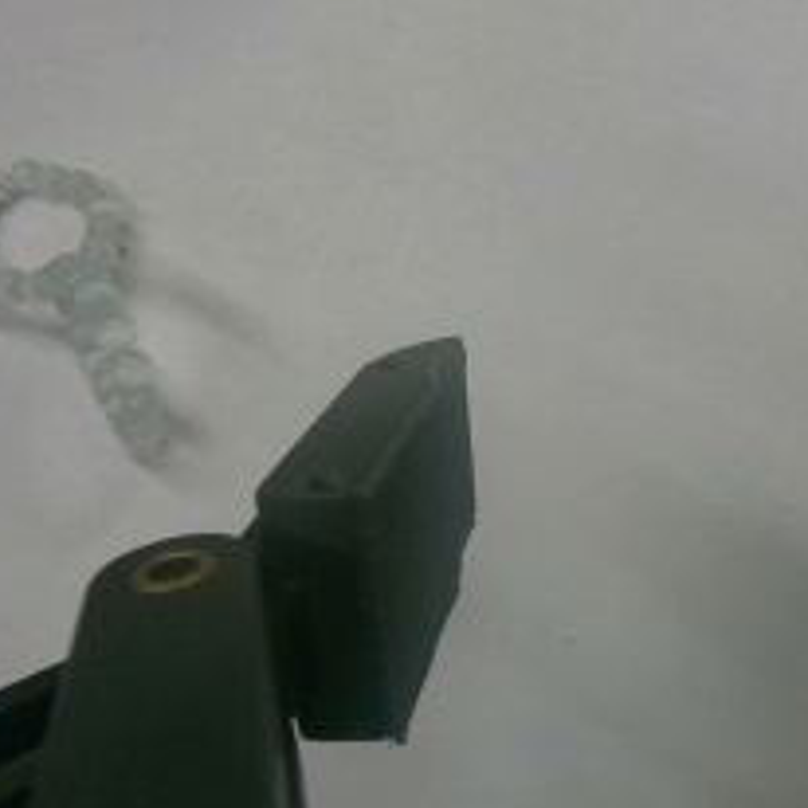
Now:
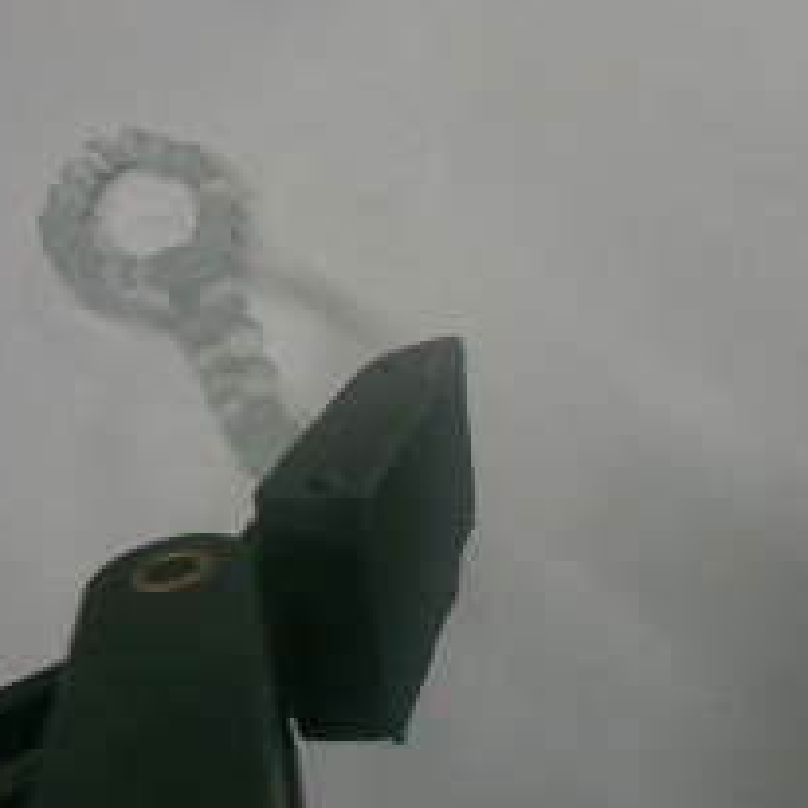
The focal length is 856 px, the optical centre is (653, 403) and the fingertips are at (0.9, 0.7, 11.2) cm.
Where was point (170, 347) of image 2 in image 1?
[62, 354]
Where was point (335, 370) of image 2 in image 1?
[214, 364]
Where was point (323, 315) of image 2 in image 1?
[206, 318]
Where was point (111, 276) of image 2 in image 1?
[3, 291]
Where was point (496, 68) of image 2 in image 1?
[368, 89]
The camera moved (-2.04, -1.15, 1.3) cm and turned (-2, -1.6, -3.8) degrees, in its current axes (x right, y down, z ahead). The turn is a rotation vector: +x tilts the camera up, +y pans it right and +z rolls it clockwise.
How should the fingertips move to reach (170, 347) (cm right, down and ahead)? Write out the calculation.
Match in image 1: (62, 354)
Lens distortion: small
Without the rotation = (62, 354) rotated by (2, 1.6, 3.8) degrees = (100, 287)
Parallax in x = 100 − 170 = -70 px
Pixels from centre = 100 − 653 = -553 px
Depth = (focal length × move right − pixels from centre × move ahead) / parallax = (856 × (-2.04) − (-553) × 1.3) / (-70) = (-1746.24 − (-718.9)) / (-70) = -1027.34 / (-70) = 14.7 cm
Right of the camera = (x − centre x) × depth / focal length = (170 − 653) × 14.7 / 856 = -8.3 cm
Down from the camera = (y − centre y) × depth / focal length = (347 − 403) × 14.7 / 856 = -1.0 cm
Offset = (right, down, depth) − fingertips = (-8.3, -1.0, 14.7) − (0.9, 0.7, 11.2) = (-9.2, -1.7, 3.5) cm
Would closing now pinch that exact spot? no
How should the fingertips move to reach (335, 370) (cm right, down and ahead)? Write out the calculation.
Match in image 1: (214, 364)
Lens distortion: small
Without the rotation = (214, 364) rotated by (2, 1.6, 3.8) degrees = (247, 307)
Parallax in x = 247 − 335 = -88 px
Pixels from centre = 247 − 653 = -406 px
Depth = (focal length × move right − pixels from centre × move ahead) / parallax = (856 × (-2.04) − (-406) × 1.3) / (-88) = (-1746.24 − (-527.8)) / (-88) = -1218.44 / (-88) = 13.8 cm
Right of the camera = (x − centre x) × depth / focal length = (335 − 653) × 13.8 / 856 = -5.1 cm
Down from the camera = (y − centre y) × depth / focal length = (370 − 403) × 13.8 / 856 = -0.5 cm
Offset = (right, down, depth) − fingertips = (-5.1, -0.5, 13.8) − (0.9, 0.7, 11.2) = (-6.0, -1.2, 2.6) cm
Would closing now pinch that exact spot? no
